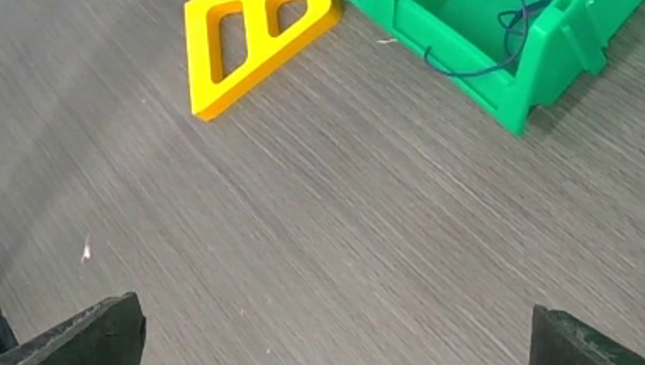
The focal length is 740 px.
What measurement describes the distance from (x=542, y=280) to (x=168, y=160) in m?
0.300

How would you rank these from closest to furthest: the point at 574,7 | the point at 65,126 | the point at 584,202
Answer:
the point at 574,7
the point at 584,202
the point at 65,126

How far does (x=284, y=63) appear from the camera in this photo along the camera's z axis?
525 mm

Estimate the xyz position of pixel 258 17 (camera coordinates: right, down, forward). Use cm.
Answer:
(-4.4, -11.5, 52.8)

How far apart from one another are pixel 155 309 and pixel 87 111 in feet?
0.648

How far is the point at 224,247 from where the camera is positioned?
50.9cm

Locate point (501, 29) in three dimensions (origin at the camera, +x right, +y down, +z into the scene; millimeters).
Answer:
(106, -90, 439)

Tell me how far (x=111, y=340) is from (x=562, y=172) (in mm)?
317

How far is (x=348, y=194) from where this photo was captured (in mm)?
467

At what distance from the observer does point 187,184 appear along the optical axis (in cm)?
54.5

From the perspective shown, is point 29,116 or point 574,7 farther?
point 29,116

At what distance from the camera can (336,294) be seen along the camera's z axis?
0.451 m

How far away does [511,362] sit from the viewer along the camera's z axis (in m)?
0.382

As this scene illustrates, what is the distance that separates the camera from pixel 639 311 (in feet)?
1.169

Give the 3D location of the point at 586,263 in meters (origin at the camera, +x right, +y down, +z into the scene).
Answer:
(0.138, 0.043, 0.377)

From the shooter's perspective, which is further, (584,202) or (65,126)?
(65,126)

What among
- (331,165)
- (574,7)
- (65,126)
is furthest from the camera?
(65,126)

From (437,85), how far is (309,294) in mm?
152

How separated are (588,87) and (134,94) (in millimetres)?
358

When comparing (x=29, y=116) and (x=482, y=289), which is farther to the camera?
(x=29, y=116)

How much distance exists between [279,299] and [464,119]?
16.3 cm

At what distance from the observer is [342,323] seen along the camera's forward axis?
0.443 meters

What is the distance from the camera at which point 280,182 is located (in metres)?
0.499
